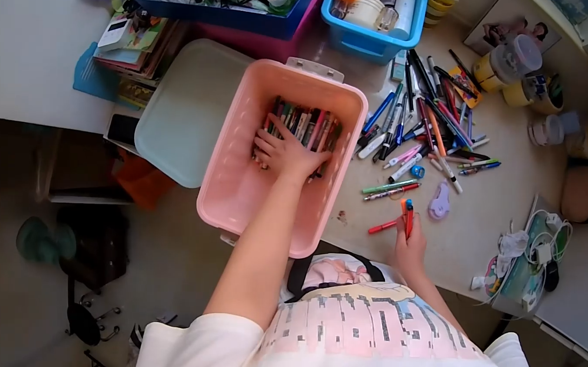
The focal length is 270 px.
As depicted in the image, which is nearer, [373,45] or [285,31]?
[285,31]

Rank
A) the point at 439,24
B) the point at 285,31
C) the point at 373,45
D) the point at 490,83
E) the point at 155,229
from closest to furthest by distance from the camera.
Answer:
the point at 285,31
the point at 373,45
the point at 490,83
the point at 439,24
the point at 155,229

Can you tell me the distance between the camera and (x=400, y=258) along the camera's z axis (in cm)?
47.5

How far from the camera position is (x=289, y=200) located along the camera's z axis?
420 millimetres

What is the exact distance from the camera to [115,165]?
1077 mm

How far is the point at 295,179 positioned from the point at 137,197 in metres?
1.04

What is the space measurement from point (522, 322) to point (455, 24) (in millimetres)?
1644

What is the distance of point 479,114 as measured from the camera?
0.57m

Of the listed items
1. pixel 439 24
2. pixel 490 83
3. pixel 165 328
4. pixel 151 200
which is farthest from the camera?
pixel 151 200

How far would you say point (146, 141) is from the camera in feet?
1.81

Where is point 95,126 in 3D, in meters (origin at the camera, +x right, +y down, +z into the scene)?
(-0.557, -0.165, 0.585)

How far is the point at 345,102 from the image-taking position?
0.48 metres

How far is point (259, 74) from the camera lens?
45.6cm

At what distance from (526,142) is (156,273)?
1863 mm

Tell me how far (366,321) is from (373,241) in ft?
1.28

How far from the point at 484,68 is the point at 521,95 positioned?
130mm

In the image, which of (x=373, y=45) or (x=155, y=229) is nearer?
(x=373, y=45)

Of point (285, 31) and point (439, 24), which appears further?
point (439, 24)

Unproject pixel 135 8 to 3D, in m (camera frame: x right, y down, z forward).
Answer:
(-0.368, -0.410, 0.436)

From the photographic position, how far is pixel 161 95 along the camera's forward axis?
0.55 meters

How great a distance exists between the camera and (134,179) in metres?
1.11

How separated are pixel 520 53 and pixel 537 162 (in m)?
0.38

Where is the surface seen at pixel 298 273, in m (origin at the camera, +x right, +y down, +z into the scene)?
(0.007, 0.159, 0.451)
